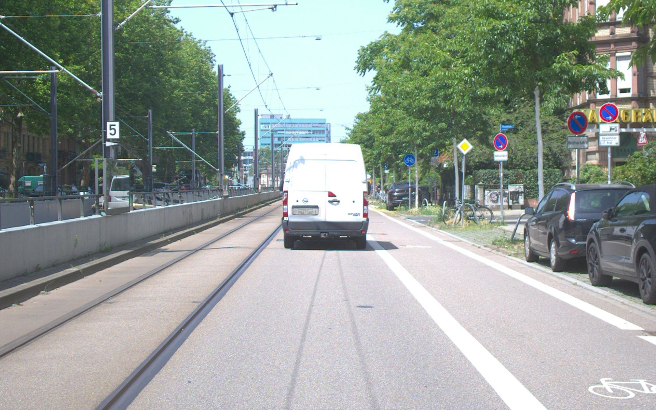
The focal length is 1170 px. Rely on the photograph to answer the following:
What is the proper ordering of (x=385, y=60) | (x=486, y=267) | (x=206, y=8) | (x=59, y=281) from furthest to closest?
(x=385, y=60) > (x=206, y=8) > (x=486, y=267) > (x=59, y=281)

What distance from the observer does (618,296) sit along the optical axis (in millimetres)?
16271

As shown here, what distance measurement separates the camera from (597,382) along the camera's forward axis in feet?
30.6

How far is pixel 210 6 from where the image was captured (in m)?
25.5

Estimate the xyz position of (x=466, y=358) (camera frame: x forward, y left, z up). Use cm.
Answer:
(1052, -126, -141)

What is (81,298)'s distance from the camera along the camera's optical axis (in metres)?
15.9

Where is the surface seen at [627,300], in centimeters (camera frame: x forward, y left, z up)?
(1588, -410, -134)

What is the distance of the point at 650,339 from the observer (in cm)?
1205

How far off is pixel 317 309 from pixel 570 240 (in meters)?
6.68

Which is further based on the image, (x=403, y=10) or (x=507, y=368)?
(x=403, y=10)

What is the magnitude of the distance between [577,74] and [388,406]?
1875 centimetres

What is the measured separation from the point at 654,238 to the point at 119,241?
42.8 ft

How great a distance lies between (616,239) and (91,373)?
952 cm

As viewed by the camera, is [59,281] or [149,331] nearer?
[149,331]

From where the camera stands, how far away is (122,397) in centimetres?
842

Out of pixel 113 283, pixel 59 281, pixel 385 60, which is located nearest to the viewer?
pixel 59 281

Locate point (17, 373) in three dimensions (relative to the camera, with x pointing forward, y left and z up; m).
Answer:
(9.51, 2.50, -1.40)

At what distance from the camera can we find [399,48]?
221 feet

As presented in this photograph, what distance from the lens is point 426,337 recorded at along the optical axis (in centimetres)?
1199

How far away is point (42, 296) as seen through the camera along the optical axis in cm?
1581

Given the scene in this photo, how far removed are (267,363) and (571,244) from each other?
34.7 ft

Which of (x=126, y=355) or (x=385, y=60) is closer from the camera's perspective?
(x=126, y=355)

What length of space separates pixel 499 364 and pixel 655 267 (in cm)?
538
